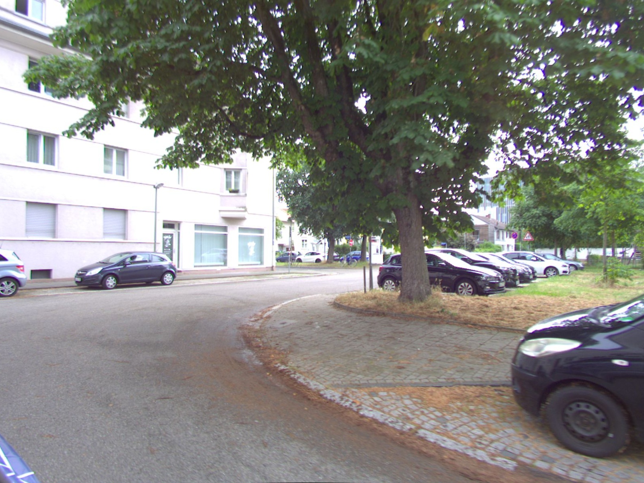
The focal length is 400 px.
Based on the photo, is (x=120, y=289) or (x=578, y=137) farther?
(x=120, y=289)

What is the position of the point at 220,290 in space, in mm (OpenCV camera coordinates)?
(-3909, 1821, 15336)

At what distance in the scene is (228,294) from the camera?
552 inches

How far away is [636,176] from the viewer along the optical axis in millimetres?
8894

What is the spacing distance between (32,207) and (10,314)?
391 inches

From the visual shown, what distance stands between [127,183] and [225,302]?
11610mm

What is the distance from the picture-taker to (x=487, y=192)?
30.3ft

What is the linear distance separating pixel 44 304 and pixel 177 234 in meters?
12.0

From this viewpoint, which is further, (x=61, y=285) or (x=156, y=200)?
(x=156, y=200)

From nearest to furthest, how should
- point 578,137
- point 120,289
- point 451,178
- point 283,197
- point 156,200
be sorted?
1. point 451,178
2. point 578,137
3. point 120,289
4. point 156,200
5. point 283,197

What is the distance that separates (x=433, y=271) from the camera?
9.30 metres

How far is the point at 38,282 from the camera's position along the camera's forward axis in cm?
1670

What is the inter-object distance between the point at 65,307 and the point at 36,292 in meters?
5.76

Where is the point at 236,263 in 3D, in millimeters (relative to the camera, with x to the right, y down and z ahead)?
(-5442, 1346, 25488)

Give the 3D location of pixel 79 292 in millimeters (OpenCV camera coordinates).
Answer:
(-8965, 1848, 14585)

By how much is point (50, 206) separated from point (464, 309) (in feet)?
57.8

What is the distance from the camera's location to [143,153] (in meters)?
20.6

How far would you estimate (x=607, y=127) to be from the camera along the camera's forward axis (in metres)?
8.63

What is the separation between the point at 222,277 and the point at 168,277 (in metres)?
5.12

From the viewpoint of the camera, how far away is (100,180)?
18.9 meters

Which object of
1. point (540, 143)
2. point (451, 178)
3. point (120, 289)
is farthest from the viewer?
point (120, 289)

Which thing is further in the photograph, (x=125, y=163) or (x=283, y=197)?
(x=283, y=197)

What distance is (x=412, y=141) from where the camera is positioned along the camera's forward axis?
18.1 ft
